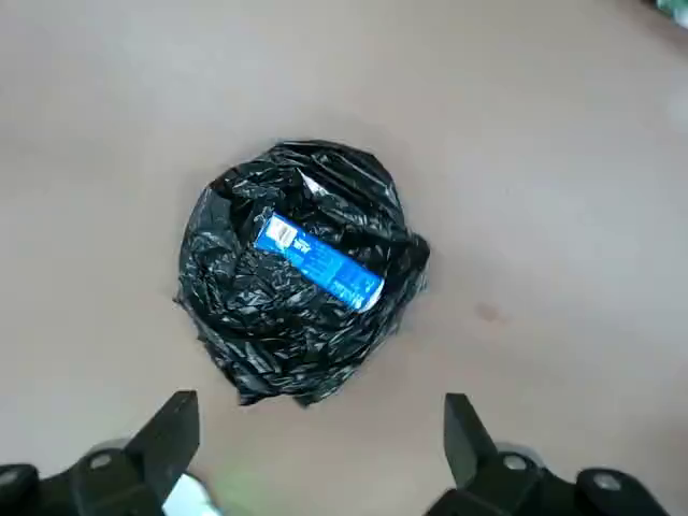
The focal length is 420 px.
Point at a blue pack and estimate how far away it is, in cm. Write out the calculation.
Position in the image: (330, 269)
Edges: (262, 227), (377, 299)
Apparent size = √((377 - 262)² + (299 - 227)²) = 136 px
Actual size ≈ 18.5 cm
Depth = focal length · actual size / apparent size = 420 · 18.5 / 136 = 57.1 cm
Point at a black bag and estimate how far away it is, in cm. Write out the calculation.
Position in the image: (277, 333)
Edges: (198, 327), (402, 213)
Apparent size = √((402 - 198)² + (327 - 213)²) = 234 px
Actual size ≈ 32.9 cm
Depth = focal length · actual size / apparent size = 420 · 32.9 / 234 = 59.1 cm
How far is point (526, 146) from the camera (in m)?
0.597
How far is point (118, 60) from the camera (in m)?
0.536
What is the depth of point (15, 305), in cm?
61.3
